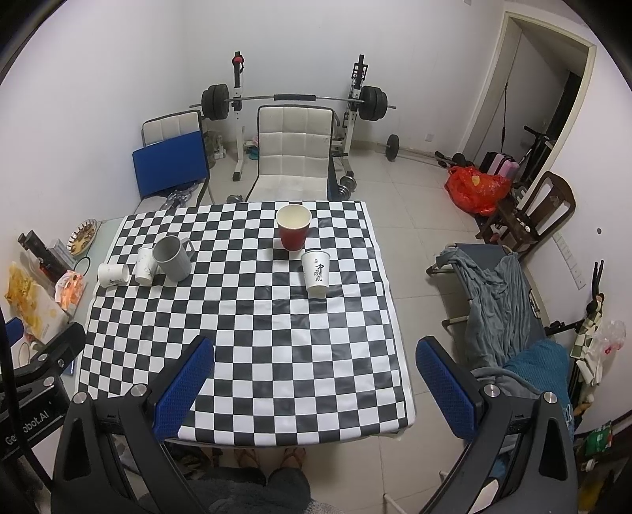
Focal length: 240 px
How far should the jaws open to grab the red paper cup seen at (292, 227), in cm?

7.6

How far does the cot seen at (498, 301) lie from the point of view of this shot, in cm?

126.2

length the red paper cup seen at (292, 227) please
In cm, please.

13.0

Is the width of the white printed cup seen at (317, 273) above 2.5 cm? (yes/no)

Yes.

What is the longest measurement of the white printed cup seen at (317, 273), in cm?

12.3

Between the small white paper cup seen at (145, 265) and the checkered tablecloth seen at (253, 328), what's the distance, in cm?

35.9

the depth at the checkered tablecloth seen at (253, 328), in cm?

56.0

